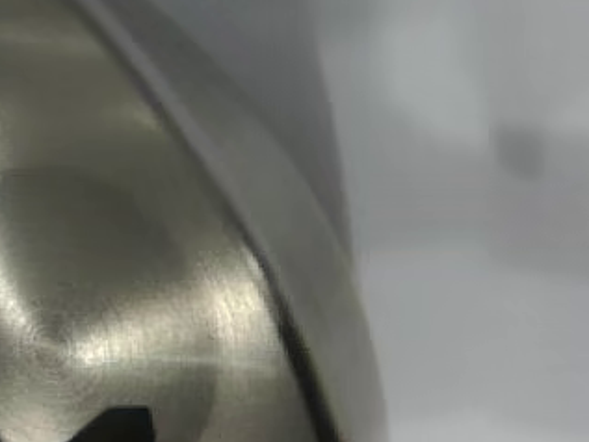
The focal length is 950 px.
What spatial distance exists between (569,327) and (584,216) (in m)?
0.02

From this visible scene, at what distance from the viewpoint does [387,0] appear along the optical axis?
19.8 centimetres

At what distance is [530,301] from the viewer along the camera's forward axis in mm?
196

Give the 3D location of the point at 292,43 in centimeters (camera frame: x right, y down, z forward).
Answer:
(0.0, -3.8, 20.7)

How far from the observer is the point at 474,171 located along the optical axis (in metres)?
0.20

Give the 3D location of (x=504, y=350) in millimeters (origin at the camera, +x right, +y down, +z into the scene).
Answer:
(45, 28, 200)

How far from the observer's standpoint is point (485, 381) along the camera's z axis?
20.3 centimetres

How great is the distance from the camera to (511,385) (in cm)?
20.1

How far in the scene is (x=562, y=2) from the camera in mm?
185

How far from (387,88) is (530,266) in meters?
0.05

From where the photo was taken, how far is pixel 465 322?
0.664 feet

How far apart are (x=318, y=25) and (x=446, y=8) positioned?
0.092ft

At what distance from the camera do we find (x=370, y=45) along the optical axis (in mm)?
200

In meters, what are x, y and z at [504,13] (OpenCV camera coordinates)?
(0.042, -0.042, 0.189)

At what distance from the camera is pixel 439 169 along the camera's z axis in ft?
0.65

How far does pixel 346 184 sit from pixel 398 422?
2.14 inches
